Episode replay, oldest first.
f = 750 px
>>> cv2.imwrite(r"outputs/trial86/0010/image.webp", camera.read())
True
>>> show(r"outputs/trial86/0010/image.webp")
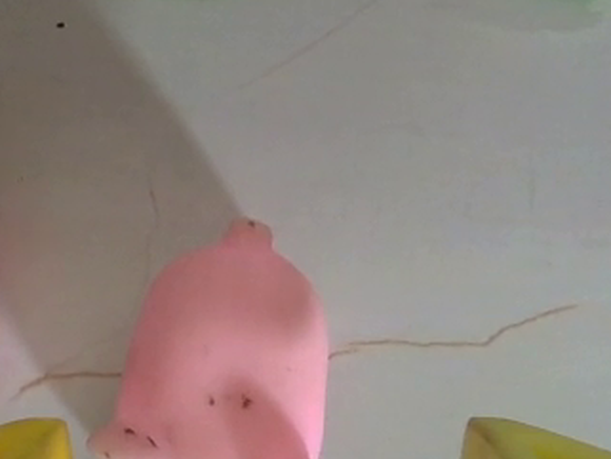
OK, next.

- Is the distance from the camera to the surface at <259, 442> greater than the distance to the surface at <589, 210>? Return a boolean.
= false
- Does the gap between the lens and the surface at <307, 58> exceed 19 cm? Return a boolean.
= false
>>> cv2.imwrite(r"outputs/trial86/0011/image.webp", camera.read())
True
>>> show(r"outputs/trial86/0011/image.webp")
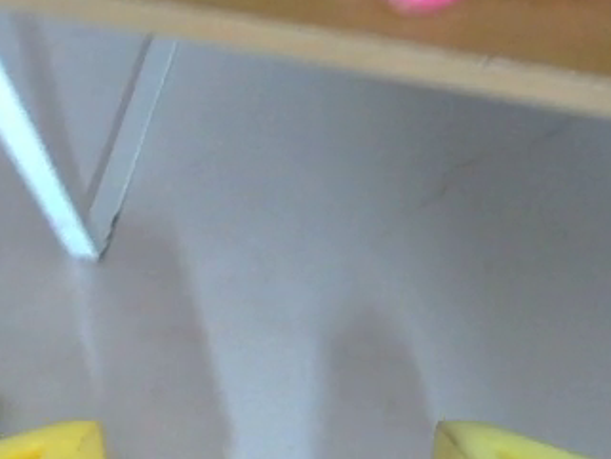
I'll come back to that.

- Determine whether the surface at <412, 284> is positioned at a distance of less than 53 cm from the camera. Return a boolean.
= true
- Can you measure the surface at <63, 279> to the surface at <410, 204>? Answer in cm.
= 14.7
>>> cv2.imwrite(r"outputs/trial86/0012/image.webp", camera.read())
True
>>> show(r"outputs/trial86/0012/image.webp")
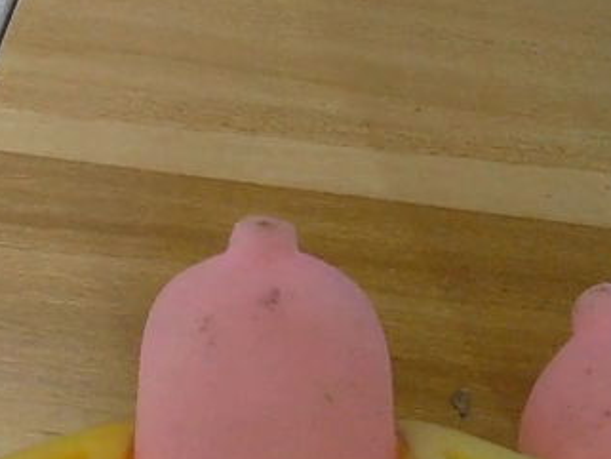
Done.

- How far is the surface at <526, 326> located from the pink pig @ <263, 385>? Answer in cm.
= 5.3
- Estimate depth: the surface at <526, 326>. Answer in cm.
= 11.4
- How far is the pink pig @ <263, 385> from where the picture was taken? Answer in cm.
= 7.6
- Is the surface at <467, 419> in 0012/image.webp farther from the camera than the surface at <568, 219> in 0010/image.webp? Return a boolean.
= false
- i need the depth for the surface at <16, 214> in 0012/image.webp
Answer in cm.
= 11.7
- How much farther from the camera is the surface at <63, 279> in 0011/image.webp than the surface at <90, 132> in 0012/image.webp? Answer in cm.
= 17.7
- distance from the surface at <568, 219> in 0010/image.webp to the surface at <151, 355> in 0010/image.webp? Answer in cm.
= 7.8
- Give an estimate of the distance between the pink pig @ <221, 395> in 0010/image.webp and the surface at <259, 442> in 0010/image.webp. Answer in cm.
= 0.8
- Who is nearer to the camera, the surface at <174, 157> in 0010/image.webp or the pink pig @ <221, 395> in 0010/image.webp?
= pink pig @ <221, 395> in 0010/image.webp
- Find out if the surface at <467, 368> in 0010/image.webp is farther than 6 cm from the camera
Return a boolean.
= true
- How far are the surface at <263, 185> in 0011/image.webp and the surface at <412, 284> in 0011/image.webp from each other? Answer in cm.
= 7.5
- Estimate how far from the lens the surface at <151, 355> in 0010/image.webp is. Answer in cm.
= 10.6
